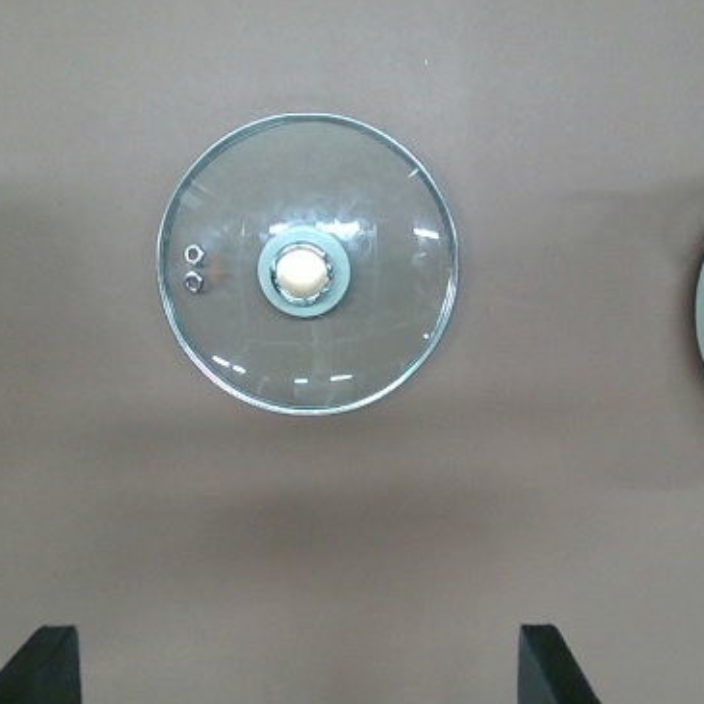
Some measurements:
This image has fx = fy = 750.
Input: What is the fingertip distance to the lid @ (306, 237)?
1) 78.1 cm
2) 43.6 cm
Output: 2)
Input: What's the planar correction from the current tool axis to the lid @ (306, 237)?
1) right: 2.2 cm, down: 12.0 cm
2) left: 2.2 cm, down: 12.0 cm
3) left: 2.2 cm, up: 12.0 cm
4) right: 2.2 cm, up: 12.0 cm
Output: 3)
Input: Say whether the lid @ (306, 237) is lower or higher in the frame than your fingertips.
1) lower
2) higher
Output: 2)
